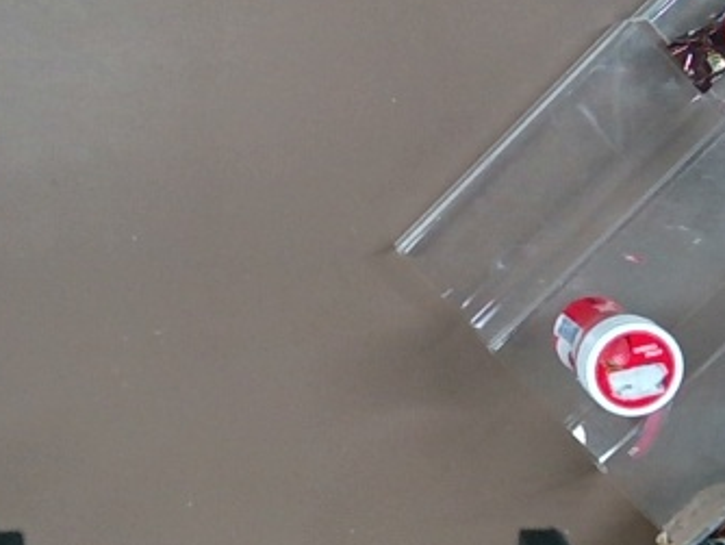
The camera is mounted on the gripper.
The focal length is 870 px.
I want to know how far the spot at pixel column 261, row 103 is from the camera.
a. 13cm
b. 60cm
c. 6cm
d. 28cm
b. 60cm
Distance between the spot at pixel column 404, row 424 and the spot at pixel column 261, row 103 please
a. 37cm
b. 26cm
b. 26cm
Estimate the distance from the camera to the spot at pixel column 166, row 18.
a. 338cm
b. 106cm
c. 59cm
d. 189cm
c. 59cm
